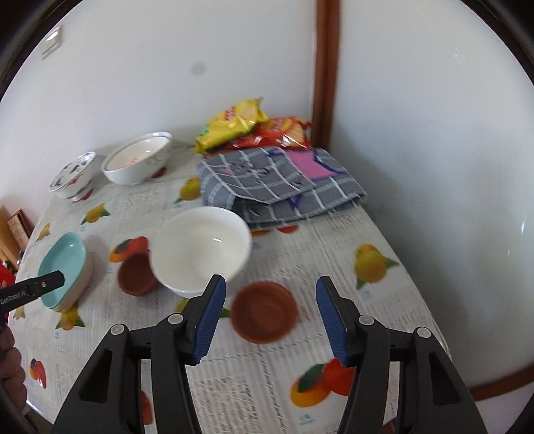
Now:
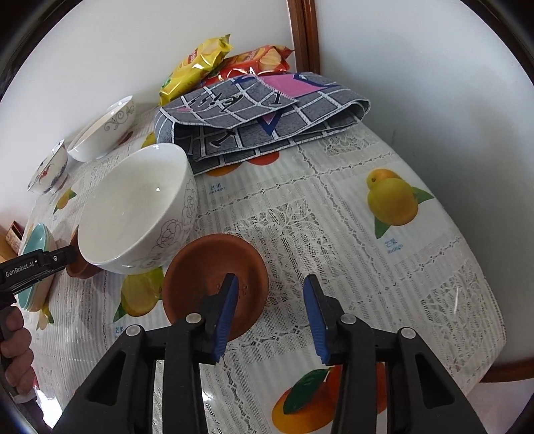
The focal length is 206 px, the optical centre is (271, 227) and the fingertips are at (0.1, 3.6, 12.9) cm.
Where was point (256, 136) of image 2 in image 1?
[283, 210]
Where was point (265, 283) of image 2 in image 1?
[295, 311]
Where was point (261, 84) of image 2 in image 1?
[288, 162]
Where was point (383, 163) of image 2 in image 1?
[368, 239]
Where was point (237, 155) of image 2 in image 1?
[270, 223]
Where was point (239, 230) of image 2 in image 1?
[272, 278]
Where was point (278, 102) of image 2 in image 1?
[301, 183]
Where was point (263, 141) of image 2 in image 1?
[289, 215]
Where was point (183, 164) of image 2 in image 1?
[245, 232]
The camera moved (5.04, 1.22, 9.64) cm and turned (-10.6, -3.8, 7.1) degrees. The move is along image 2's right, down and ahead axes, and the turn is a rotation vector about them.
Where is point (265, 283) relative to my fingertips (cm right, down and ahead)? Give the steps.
Same point in image 1: (295, 311)
Lens distortion: too large to triangulate
Depth ≈ 11.4 cm
Right of the camera = (x - centre x) × depth / focal length = (265 - 271) × 11.4 / 206 = -0.3 cm
Down from the camera = (y - centre y) × depth / focal length = (283 - 227) × 11.4 / 206 = 3.1 cm
From the fingertips = (right, down, depth) - fingertips = (-0.3, 3.1, 11.4) - (0.1, 3.6, 12.9) = (-0.4, -0.5, -1.5) cm
Between the fingers? yes
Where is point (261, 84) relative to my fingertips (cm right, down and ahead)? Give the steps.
Same point in image 1: (288, 162)
Lens distortion: too large to triangulate
Depth ≈ 24.2 cm
Right of the camera ≈ -1.4 cm
Down from the camera ≈ -20.4 cm
From the fingertips = (right, down, depth) - fingertips = (-1.4, -20.4, 24.2) - (0.1, 3.6, 12.9) = (-1.5, -24.0, 11.3) cm
Between the fingers? no
